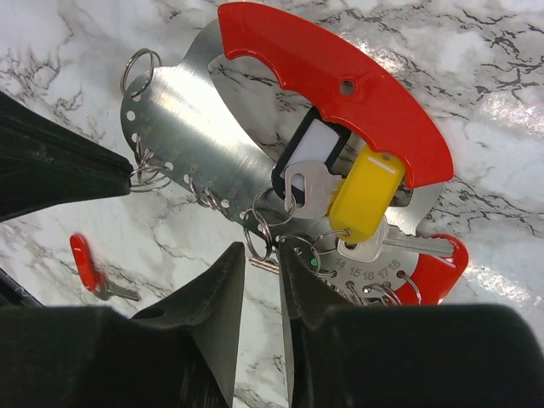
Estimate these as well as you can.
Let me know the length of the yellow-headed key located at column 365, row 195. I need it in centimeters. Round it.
4 cm
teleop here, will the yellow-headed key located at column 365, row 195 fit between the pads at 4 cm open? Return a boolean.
true
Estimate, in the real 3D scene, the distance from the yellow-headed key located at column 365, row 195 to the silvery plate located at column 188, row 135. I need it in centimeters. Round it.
8 cm
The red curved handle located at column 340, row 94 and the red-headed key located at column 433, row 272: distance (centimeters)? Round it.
9 cm
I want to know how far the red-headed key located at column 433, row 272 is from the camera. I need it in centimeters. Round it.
15 cm
